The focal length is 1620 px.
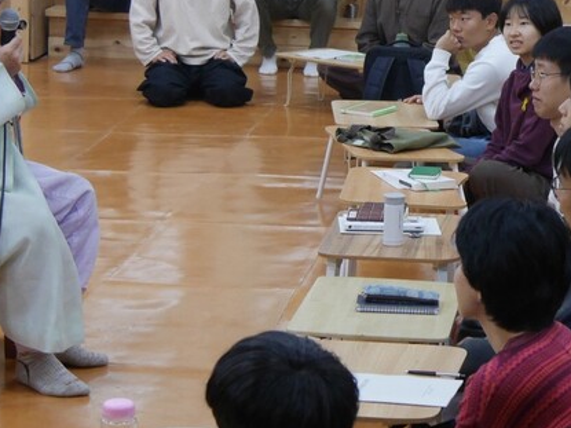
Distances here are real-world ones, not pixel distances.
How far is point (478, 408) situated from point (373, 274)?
10.7 feet

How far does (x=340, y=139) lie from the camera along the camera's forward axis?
20.3 feet

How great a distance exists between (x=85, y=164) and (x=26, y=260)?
3.29 meters

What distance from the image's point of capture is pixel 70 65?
1056 cm

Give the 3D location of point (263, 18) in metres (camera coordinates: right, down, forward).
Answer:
(-0.14, -1.28, 10.62)

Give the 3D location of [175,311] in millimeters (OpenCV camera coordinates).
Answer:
(-363, 323, 5401)

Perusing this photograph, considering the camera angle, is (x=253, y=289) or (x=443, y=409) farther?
(x=253, y=289)

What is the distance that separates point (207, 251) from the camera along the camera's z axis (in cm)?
620

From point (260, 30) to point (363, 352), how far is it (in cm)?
731

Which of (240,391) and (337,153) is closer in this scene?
(240,391)

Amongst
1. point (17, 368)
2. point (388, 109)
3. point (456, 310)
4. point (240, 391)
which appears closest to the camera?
point (240, 391)

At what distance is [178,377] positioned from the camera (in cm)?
472

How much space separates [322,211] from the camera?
6909 mm

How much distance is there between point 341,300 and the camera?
12.9 feet

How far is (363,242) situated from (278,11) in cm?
627

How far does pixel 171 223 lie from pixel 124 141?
1.82 meters

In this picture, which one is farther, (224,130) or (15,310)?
(224,130)

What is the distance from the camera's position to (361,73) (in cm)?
930

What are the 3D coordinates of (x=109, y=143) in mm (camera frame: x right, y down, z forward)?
(-889, -355, 8261)

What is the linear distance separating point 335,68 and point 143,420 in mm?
5405

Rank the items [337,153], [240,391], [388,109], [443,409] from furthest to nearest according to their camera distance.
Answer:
[337,153], [388,109], [443,409], [240,391]

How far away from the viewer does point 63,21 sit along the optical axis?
1116 cm

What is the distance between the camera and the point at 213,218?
6715 mm
